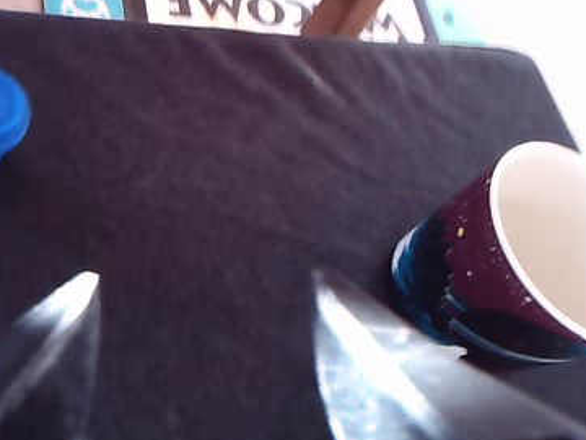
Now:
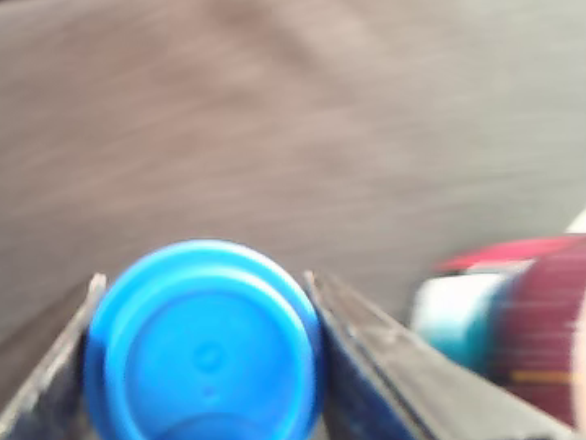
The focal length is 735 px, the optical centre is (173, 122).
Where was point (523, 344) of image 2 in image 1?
[446, 232]
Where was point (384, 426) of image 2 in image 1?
on the gripper
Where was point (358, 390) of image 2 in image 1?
on the gripper
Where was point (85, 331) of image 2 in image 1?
on the gripper
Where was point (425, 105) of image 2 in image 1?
[390, 132]
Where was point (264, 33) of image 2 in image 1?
[275, 61]
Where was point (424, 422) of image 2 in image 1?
on the gripper
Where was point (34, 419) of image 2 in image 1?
on the gripper
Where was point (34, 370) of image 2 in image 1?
on the gripper
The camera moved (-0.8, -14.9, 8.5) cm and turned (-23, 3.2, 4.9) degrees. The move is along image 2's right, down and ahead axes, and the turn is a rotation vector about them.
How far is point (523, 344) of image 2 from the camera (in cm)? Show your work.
In image 1: (446, 232)
Lens distortion: small
With the camera's turn undone = (446, 232) rotated by (23, -3.2, -4.9) degrees = (402, -90)
Shift in y = -90 − 344 = -434 px
Pixels from centre = -90 − 122 = -212 px
Depth = (focal length × move down − pixels from centre × move ahead) / shift = (735 × (-14.9) − (-212) × 8.5) / (-434) = (-10951.5 − (-1802)) / (-434) = -9149.5 / (-434) = 21.1 cm
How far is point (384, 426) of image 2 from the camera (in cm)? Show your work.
In image 1: it moves with the camera, so can't triangulate
Estimated depth ≈ 9.1 cm
